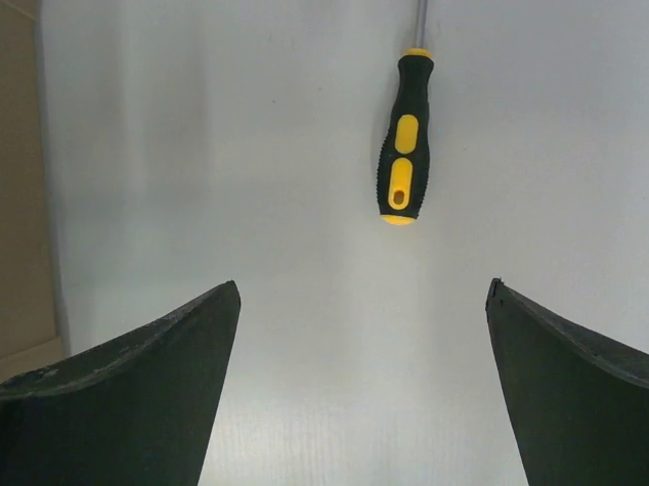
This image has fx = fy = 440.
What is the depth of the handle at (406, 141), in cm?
26.4
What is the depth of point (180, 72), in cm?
27.9
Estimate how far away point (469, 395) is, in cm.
28.6
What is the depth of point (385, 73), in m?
0.275
